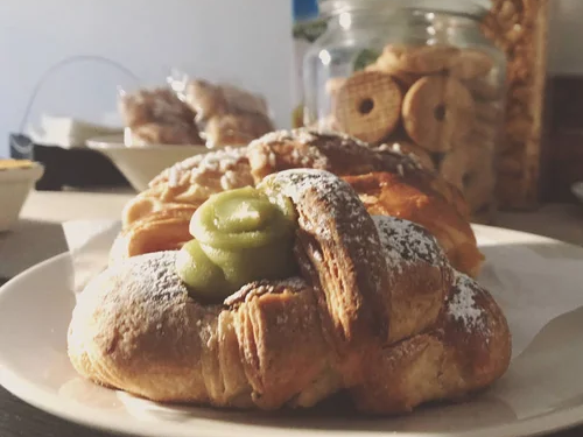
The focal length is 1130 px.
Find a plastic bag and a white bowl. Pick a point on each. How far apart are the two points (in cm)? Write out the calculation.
Plastic bag: at (194, 113), depth ≈ 94.2 cm
White bowl: at (142, 157), depth ≈ 83.0 cm
Gap in the image plane ≈ 4.8 cm
Depth gap = 94.2 − 83.0 = 11.2 cm
Total distance = √(gap in the image plane² + depth gap²) = √(4.8² + 11.2²) = 12.2 cm
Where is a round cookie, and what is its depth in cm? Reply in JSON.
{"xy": [419, 58], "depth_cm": 74.5}
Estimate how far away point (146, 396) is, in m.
0.46
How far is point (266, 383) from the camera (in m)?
0.45
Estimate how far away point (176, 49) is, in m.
1.24
